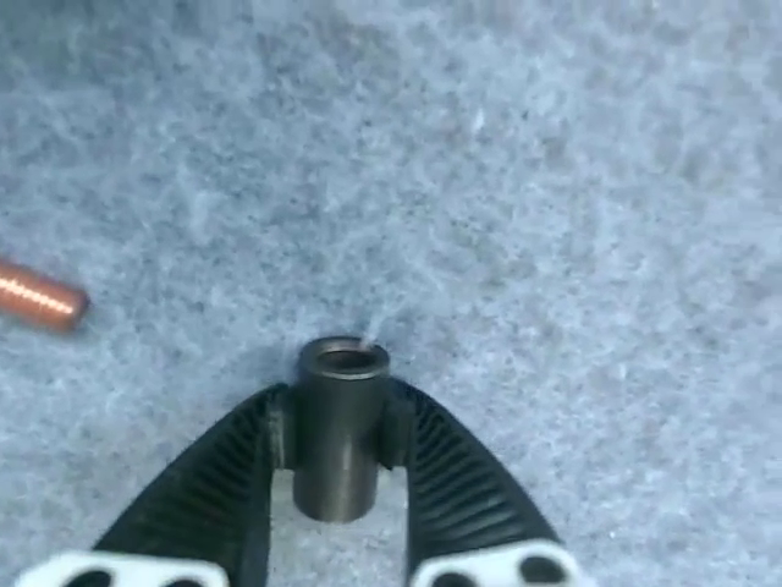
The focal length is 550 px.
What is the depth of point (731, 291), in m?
0.125
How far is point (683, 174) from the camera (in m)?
0.116
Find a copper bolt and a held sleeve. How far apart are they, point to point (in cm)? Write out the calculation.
Copper bolt: pixel (37, 297), depth ≈ 11.6 cm
Held sleeve: pixel (340, 465), depth ≈ 11.9 cm
Gap in the image plane ≈ 7.3 cm
Depth gap = 11.9 - 11.6 = 0.3 cm
Total distance = √(gap in the image plane² + depth gap²) = √(7.3² + 0.3²) = 7.3 cm
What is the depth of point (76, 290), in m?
0.121
